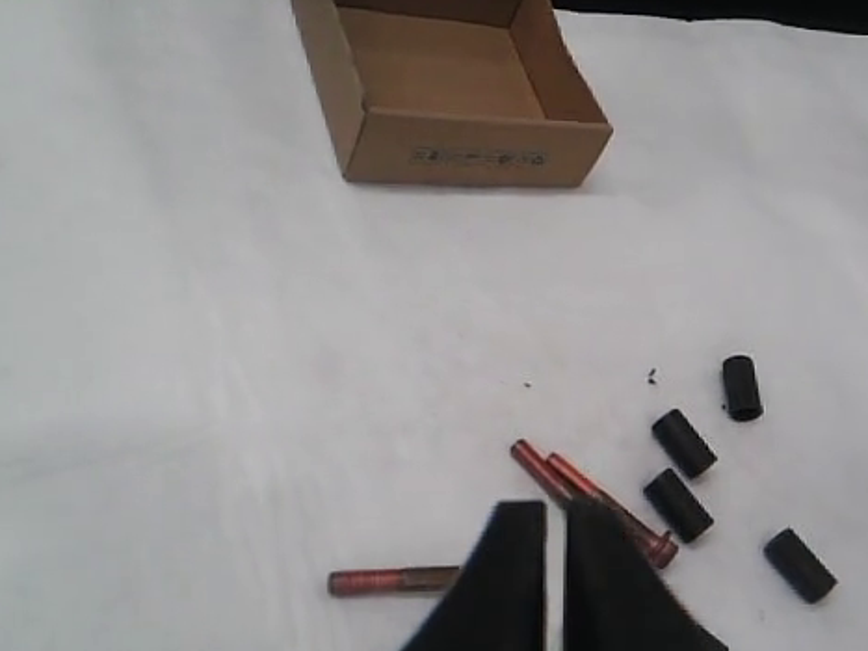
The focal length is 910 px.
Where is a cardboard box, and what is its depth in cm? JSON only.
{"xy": [447, 71], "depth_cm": 56.1}
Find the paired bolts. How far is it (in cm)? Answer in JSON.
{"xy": [567, 469], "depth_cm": 42.4}
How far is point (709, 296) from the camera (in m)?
0.541
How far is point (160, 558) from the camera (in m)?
0.343
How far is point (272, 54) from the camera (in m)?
0.516
